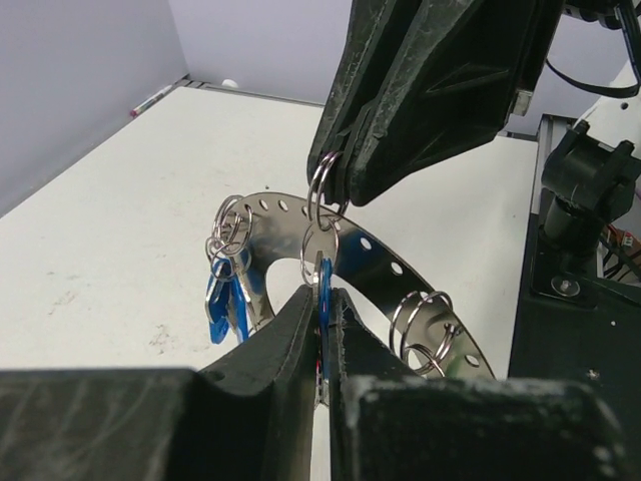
I'm trying to figure out if the spot at [3, 330] or the spot at [157, 208] is closer to the camera. Which?
(A) the spot at [157, 208]
(B) the spot at [3, 330]
B

Range to the spot at [64, 37]?
(A) 70 cm
(B) 40 cm
A

Tell me how far into the scene the spot at [400, 145] sits, measured from the camera.
(A) 6 cm
(B) 13 cm
(C) 28 cm
(D) 61 cm
B

Quick check: how far is the spot at [73, 25] from the spot at [41, 258]?
(A) 39 cm
(B) 84 cm
A

Distance between the spot at [3, 330] and the spot at [157, 208] please
(A) 50 cm
(B) 106 cm
(C) 23 cm
(D) 11 cm
C

Need the farther of the spot at [73, 25] and the spot at [41, 258] from the camera.
(A) the spot at [41, 258]
(B) the spot at [73, 25]
B

What is the depth value of the spot at [65, 107]?
(A) 74 cm
(B) 19 cm
(C) 10 cm
(D) 37 cm
A

